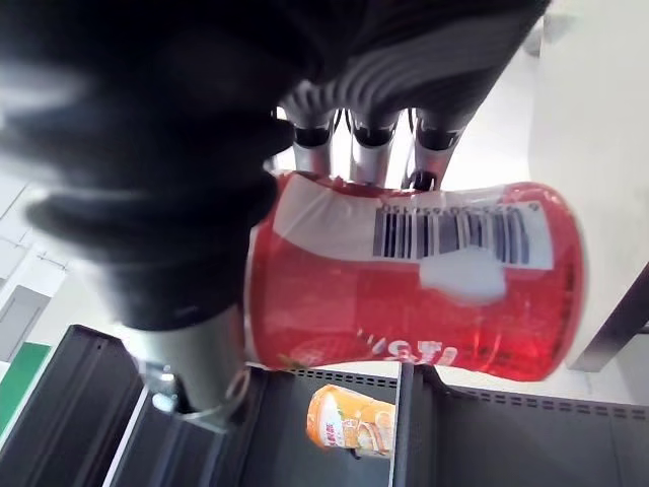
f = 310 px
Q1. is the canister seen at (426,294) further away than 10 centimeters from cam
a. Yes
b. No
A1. b

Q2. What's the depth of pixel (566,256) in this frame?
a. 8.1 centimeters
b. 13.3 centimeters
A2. a

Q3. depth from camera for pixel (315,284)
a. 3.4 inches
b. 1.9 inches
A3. a

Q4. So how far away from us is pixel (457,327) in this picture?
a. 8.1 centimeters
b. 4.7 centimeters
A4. a

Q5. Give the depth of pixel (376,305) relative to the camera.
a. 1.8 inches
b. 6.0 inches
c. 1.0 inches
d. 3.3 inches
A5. d

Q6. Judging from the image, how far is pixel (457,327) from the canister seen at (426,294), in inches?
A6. 0.4 inches

